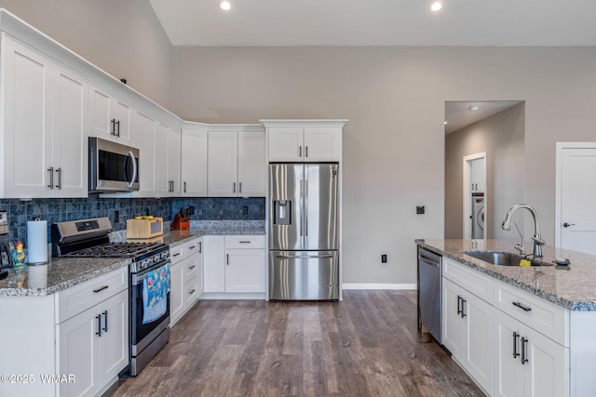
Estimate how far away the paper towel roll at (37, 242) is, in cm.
209.4
